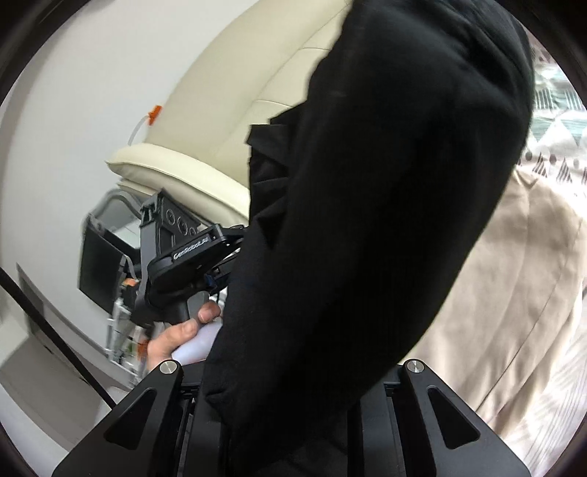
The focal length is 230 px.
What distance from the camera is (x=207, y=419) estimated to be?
48mm

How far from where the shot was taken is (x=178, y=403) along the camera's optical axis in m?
0.055

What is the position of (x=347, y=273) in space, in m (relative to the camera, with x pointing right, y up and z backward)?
(0.011, -0.004, -0.046)

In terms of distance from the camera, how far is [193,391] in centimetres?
6.2

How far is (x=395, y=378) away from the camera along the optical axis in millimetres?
64

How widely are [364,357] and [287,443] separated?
39mm

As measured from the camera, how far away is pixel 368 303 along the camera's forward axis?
0.047 meters

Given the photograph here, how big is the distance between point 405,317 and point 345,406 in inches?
1.23

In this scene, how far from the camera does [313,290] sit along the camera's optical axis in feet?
0.158

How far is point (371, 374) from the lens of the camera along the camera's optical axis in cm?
5.0

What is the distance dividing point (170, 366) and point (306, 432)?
5.0 cm

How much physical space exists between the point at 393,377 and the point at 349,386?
24 mm

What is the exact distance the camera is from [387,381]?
6.3 cm

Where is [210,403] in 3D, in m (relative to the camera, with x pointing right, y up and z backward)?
(-0.024, -0.043, -0.054)

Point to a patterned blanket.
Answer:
(554, 121)
